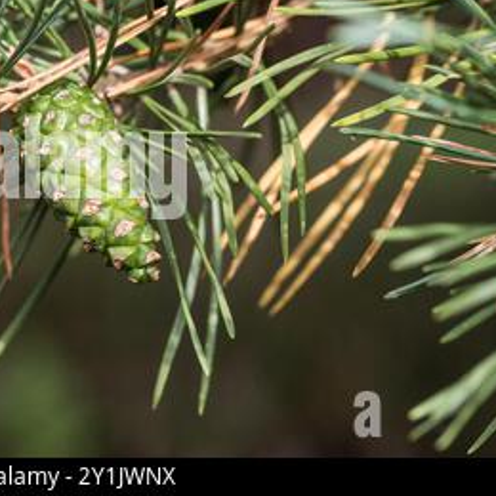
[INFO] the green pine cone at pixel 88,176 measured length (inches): 1.6
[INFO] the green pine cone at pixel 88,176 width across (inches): 0.7
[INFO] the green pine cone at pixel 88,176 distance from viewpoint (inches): 11.1
